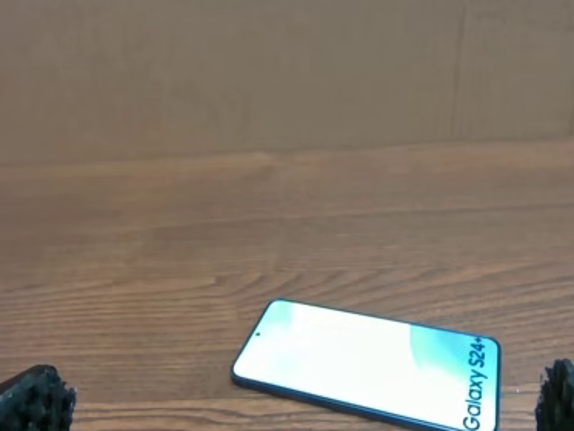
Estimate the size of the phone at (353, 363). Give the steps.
Real size ~ 15.6 cm
Edge pixels: (247, 342), (499, 393)
Size in the image = sqrt((499 - 247)**2 + (393 - 342)**2) = 257 px
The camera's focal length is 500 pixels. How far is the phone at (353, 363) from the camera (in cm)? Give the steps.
Distance = focal length * real size / size in the image = 500 * 15.6 / 257 = 30.4 cm
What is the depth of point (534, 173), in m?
0.530
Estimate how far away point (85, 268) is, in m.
0.427
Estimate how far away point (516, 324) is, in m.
0.340
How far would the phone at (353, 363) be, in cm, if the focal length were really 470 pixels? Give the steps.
Distance = focal length * real size / size in the image = 470 * 15.6 / 257 = 28.5 cm
